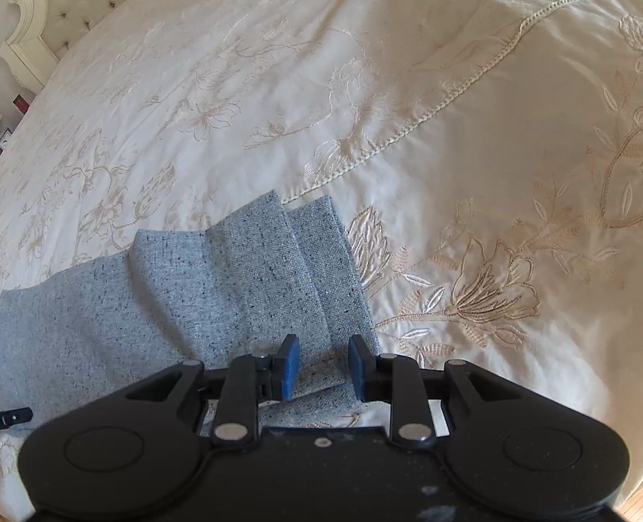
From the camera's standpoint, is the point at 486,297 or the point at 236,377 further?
the point at 486,297

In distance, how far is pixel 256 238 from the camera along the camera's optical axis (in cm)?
19.7

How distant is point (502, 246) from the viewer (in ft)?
0.517

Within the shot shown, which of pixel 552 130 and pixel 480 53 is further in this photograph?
pixel 480 53

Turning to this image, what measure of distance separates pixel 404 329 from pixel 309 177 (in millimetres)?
129

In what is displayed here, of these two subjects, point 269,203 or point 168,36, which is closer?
point 269,203

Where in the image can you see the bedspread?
[441,136]

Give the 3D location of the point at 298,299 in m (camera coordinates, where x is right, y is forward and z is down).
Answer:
(-0.013, 0.174, 0.022)

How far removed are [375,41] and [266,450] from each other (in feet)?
1.135

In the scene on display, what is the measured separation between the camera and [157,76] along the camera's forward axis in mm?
403

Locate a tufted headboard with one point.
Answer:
(43, 29)

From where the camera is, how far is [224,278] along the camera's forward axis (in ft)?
0.635

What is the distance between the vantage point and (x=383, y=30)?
0.260 meters

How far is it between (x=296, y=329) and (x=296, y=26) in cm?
39.3

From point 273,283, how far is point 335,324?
0.046 metres

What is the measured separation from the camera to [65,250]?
0.294 meters

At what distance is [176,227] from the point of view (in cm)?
24.9

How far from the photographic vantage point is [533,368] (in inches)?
5.24

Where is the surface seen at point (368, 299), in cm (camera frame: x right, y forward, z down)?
(2.7, 17.8, 2.2)
